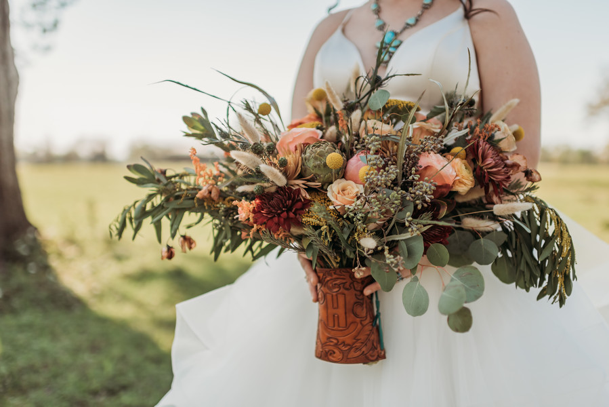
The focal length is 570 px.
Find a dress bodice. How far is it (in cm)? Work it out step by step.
Position in the image: (409, 57)
Edge pixels: (314, 67), (474, 57)
Apparent span = sqrt((474 - 314)**2 + (67 - 57)**2) = 160 px
Physical span ~ 29.8 cm
Distance = focal length * physical span / apparent span = 570 * 29.8 / 160 = 106.2 cm
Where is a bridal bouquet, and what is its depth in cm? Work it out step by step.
Position in the image: (368, 202)
Edge pixels: (131, 171), (568, 233)
Apparent span = sqrt((568 - 131)**2 + (233 - 171)**2) = 441 px
Physical span ~ 62.2 cm
Distance = focal length * physical span / apparent span = 570 * 62.2 / 441 = 80.4 cm
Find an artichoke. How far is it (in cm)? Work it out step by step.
Position in the image: (320, 163)
Edge pixels: (311, 144), (331, 182)
Apparent span = sqrt((331 - 311)**2 + (182 - 144)**2) = 43 px
Physical span ~ 5.9 cm
Distance = focal length * physical span / apparent span = 570 * 5.9 / 43 = 78.2 cm
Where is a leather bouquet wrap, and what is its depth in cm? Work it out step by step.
Position in the image: (346, 319)
Edge pixels: (336, 268), (355, 363)
Apparent span = sqrt((355 - 336)**2 + (363 - 268)**2) = 97 px
Physical span ~ 14.3 cm
Distance = focal length * physical span / apparent span = 570 * 14.3 / 97 = 84.0 cm
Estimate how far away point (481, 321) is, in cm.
88.4
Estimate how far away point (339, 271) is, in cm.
83.7
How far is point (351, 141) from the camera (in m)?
0.80
